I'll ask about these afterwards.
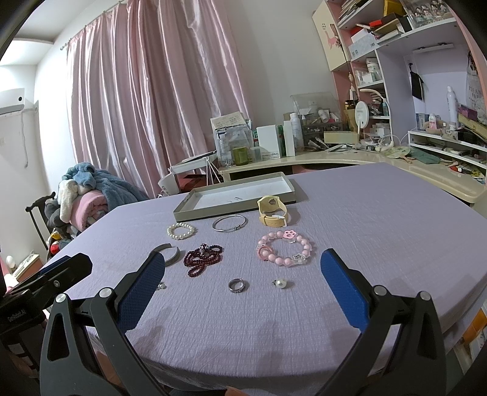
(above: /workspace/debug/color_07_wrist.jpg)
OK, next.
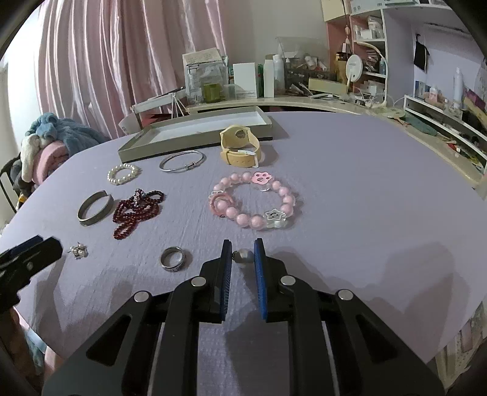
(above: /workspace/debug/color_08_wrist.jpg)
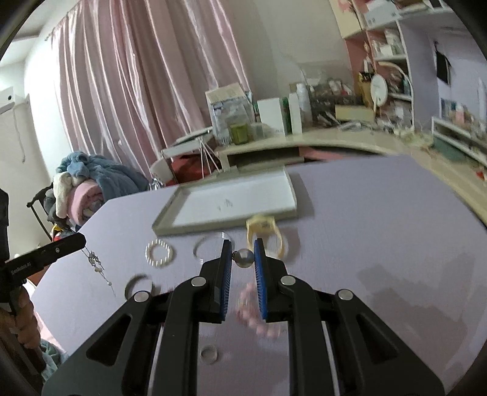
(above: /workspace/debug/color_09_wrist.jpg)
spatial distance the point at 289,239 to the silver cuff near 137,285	0.272 metres
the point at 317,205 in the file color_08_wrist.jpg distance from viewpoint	0.173 metres
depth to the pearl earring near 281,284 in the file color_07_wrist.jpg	0.205 metres
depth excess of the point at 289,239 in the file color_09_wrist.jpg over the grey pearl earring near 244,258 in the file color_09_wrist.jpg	0.163 metres
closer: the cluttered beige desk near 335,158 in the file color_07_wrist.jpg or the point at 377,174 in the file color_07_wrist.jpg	the point at 377,174 in the file color_07_wrist.jpg
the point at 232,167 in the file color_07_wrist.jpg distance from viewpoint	0.964 metres
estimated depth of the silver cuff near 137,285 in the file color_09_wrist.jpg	0.264 metres
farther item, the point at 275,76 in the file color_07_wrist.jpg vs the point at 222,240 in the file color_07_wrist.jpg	the point at 275,76 in the file color_07_wrist.jpg
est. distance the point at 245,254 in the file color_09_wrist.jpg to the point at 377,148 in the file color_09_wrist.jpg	0.679 metres
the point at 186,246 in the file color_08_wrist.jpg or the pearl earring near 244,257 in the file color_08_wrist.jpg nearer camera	the pearl earring near 244,257 in the file color_08_wrist.jpg
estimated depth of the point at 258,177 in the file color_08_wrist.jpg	0.202 metres
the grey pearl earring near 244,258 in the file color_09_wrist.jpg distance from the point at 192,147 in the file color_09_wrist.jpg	0.756 metres
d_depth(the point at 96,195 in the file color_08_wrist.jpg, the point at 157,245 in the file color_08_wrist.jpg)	0.071 metres
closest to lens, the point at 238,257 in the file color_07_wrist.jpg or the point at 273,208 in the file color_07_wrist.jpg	the point at 238,257 in the file color_07_wrist.jpg
